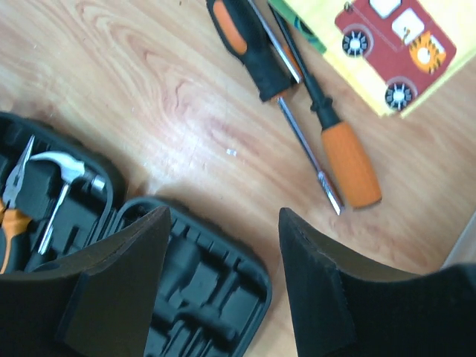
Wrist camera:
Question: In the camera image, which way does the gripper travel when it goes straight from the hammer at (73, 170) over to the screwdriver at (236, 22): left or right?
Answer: Right.

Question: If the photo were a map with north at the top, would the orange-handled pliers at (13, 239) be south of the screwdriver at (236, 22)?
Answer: Yes.

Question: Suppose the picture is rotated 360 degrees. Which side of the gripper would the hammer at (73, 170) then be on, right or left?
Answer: Left.

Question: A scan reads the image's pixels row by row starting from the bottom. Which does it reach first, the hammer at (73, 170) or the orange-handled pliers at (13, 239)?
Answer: The orange-handled pliers.

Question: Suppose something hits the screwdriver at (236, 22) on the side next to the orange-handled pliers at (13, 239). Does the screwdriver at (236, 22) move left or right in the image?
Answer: Right.

